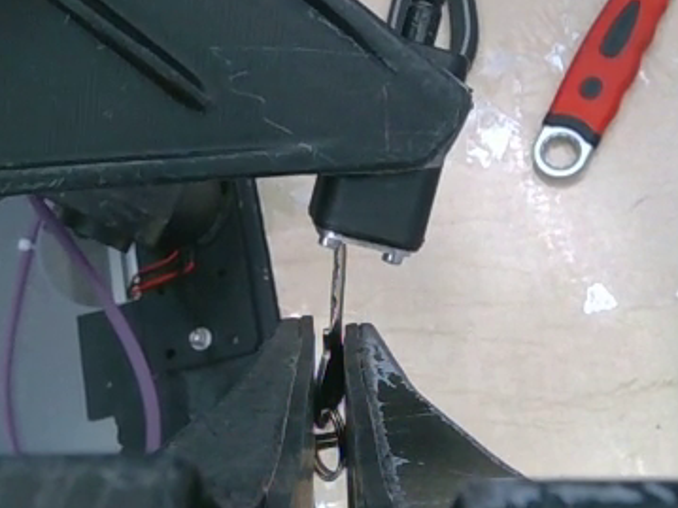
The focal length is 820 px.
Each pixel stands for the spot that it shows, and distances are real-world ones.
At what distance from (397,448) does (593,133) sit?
404 mm

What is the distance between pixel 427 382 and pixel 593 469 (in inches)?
3.84

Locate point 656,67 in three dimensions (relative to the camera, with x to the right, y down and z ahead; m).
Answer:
(0.184, -0.109, 0.468)

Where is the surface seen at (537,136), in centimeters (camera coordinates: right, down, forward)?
(11.6, -6.9, 47.7)

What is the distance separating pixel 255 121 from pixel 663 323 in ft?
1.24

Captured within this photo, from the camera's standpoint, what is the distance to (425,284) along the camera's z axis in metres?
0.48

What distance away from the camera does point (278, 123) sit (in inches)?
4.51

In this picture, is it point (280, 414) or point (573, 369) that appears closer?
point (280, 414)

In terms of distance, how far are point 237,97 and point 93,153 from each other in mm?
22

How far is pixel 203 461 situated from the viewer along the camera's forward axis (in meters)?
0.08

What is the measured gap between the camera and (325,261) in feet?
1.62

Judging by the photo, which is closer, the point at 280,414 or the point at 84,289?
the point at 280,414

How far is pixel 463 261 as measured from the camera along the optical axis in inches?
18.64

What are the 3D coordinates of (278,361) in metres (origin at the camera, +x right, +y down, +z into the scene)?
(-0.008, 0.015, 0.116)

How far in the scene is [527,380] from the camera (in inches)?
17.76

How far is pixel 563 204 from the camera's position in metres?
0.47

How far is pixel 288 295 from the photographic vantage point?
0.50 meters

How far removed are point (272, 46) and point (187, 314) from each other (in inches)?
15.76

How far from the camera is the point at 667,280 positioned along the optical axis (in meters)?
0.44

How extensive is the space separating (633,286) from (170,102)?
0.38 m

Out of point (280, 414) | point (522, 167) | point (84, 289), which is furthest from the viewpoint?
point (84, 289)

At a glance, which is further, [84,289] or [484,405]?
[84,289]

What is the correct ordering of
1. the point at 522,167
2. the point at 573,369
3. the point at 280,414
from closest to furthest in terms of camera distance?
the point at 280,414, the point at 573,369, the point at 522,167
